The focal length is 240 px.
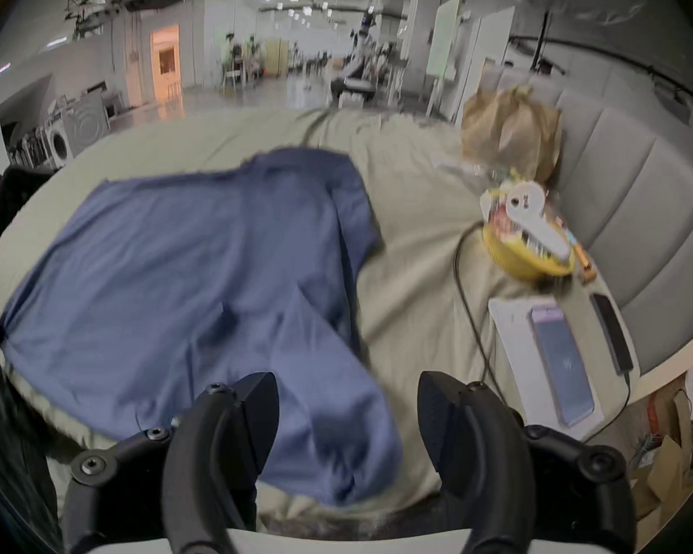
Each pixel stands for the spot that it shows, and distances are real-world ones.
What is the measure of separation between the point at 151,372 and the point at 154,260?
151 mm

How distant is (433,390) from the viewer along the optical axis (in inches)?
3.77

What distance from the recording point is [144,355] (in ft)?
0.58

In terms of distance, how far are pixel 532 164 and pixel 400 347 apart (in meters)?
0.54

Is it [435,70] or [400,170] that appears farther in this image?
[435,70]

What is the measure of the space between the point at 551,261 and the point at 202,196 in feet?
1.79

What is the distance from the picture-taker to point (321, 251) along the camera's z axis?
0.27 m

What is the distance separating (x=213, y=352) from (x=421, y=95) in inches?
211.88

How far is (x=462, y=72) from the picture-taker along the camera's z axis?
2.27 metres

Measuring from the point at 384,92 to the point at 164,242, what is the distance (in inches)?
181.48

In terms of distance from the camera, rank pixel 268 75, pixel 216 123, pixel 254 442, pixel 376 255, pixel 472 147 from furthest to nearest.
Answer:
pixel 268 75 > pixel 216 123 > pixel 472 147 > pixel 376 255 > pixel 254 442

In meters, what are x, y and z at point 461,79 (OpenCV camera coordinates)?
(1.587, -2.735, 2.349)

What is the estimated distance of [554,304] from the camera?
0.884ft

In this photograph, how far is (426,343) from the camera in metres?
0.23

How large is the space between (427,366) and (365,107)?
11.875 ft

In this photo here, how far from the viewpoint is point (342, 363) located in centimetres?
18.6

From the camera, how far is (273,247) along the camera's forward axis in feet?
0.92

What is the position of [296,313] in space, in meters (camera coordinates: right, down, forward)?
(-0.047, 0.034, 0.219)

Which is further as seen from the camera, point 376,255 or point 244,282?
point 376,255

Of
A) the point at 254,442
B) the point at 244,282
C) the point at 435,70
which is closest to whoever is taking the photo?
the point at 254,442

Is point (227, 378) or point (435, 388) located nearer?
point (435, 388)

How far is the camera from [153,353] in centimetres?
18.0

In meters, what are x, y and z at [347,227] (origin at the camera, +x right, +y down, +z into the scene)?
(0.001, -0.063, 0.305)
